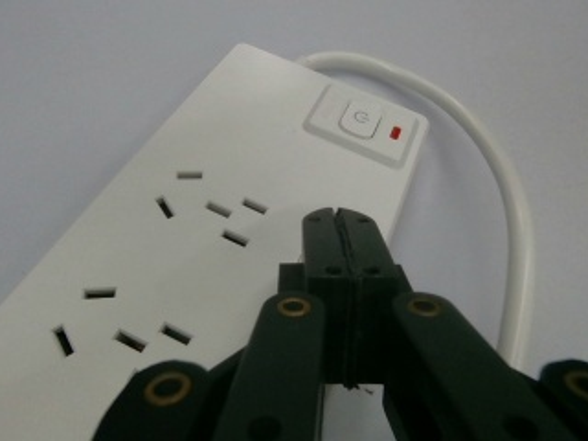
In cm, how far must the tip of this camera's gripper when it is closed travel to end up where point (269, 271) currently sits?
1.8

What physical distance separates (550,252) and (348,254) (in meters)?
0.118

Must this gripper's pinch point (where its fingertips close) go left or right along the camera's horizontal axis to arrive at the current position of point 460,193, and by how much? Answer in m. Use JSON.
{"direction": "right", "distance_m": 0.061}

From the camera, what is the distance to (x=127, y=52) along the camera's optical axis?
0.622 feet

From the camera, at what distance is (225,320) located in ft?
0.344

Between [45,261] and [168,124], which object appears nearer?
[45,261]

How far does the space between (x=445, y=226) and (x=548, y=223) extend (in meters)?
0.048

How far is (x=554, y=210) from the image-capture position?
0.562 ft

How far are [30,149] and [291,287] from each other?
131mm

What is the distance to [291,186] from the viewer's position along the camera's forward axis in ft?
0.427

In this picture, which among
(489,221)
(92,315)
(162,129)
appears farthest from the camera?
(489,221)

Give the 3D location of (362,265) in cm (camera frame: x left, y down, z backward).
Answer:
(-1.4, 0.9, -8.1)

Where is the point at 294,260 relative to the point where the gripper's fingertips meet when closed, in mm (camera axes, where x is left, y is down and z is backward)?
(9, 4, -1)

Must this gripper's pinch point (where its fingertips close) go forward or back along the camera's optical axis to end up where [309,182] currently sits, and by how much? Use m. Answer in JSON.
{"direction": "forward", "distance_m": 0.018}

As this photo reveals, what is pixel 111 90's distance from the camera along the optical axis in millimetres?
175

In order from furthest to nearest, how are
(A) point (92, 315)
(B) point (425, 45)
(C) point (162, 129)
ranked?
(B) point (425, 45)
(C) point (162, 129)
(A) point (92, 315)

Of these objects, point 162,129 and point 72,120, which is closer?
point 162,129

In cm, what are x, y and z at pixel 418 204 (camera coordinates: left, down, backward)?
(-5.1, -0.6, -16.4)

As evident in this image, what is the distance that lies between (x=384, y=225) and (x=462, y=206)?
5.7 centimetres

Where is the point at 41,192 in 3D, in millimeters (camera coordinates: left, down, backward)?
(93, -10, -145)

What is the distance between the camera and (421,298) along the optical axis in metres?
0.074

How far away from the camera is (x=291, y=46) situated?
0.677 feet

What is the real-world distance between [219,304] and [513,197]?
0.318 ft

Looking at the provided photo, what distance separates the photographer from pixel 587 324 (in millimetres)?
145

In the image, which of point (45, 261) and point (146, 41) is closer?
point (45, 261)

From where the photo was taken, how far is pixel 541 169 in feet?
0.600

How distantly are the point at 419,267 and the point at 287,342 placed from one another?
0.324 ft
